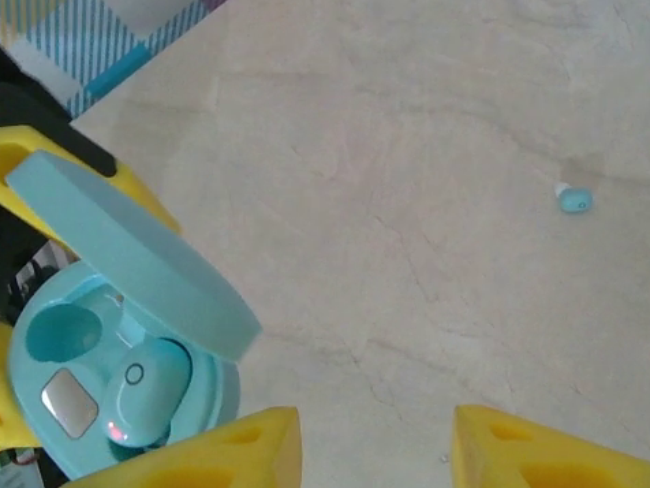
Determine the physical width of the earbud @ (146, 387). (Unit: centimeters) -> 1.4 centimeters
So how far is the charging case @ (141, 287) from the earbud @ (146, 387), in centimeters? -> 3.0 centimeters
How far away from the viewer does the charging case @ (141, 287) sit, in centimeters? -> 8.4 centimeters
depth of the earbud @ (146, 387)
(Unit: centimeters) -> 10.4 centimeters
